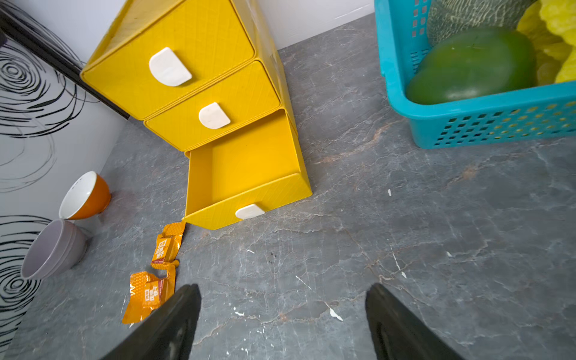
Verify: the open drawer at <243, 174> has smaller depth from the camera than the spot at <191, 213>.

No.

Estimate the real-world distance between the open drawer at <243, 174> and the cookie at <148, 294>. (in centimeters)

23.1cm.

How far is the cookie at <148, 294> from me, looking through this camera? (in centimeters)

31.5cm.

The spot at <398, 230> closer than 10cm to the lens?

No.

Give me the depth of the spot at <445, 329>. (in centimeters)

18.5cm.

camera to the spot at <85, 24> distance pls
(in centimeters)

53.6cm.

